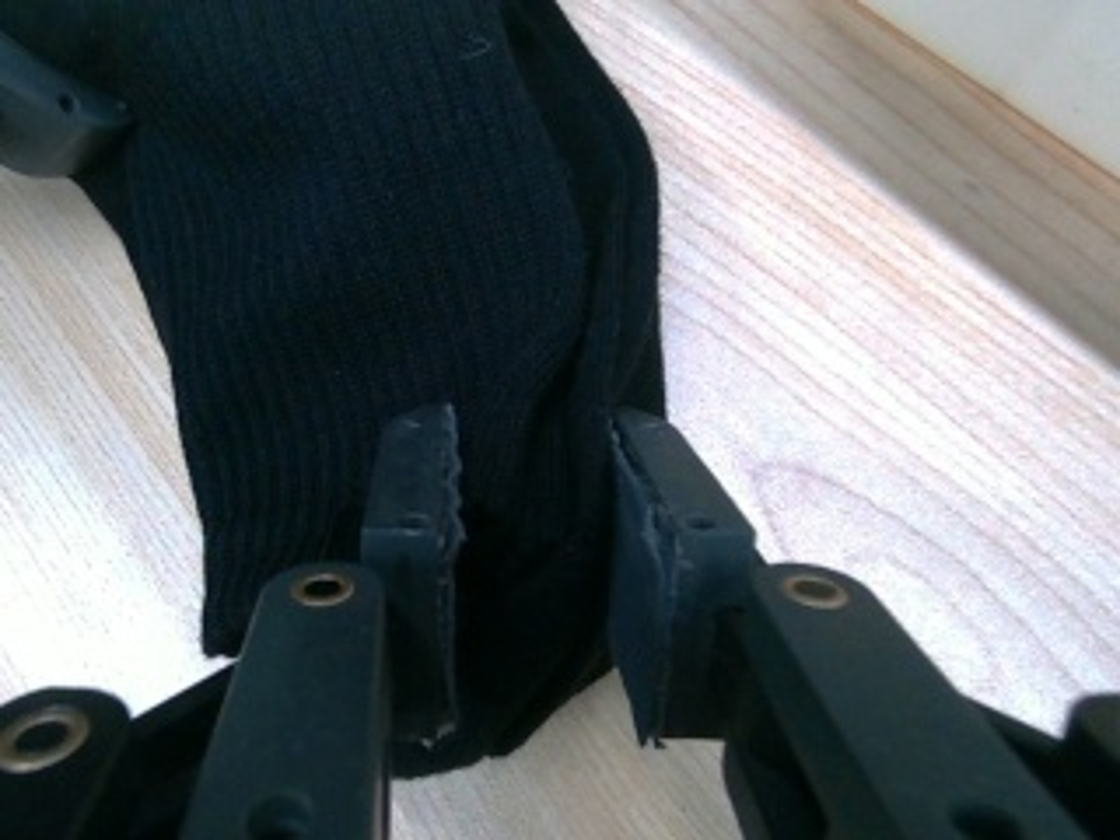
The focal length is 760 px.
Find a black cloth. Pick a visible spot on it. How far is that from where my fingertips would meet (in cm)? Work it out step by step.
Where the fingertips would meet: pixel (520, 463), depth ~ 11.2 cm
Black cloth: pixel (372, 190), depth ~ 10.1 cm
Ahead = object depth - fingertip depth = 10.1 - 11.2 = -1.1 cm
Right of the fingertips ~ -2.0 cm
Down from the fingertips ~ -3.7 cm
Total distance = sqrt(ahead**2 + right**2 + down**2) = sqrt((-1.1)**2 + (-2.0)**2 + (-3.7)**2) = 4.3 cm
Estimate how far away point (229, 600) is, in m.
0.11
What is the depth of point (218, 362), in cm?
10.6
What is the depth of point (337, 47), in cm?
10.1
